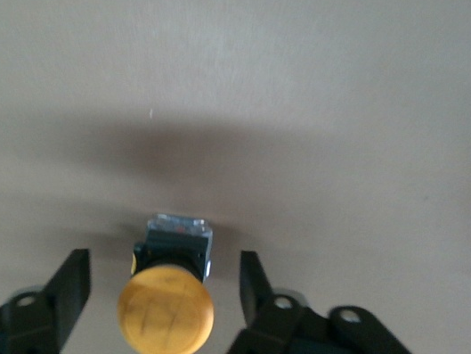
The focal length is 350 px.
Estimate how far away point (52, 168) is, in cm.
20.7
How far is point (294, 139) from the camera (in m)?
0.202
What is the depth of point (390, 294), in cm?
21.2
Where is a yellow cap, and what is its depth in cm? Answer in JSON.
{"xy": [165, 305], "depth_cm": 13.2}
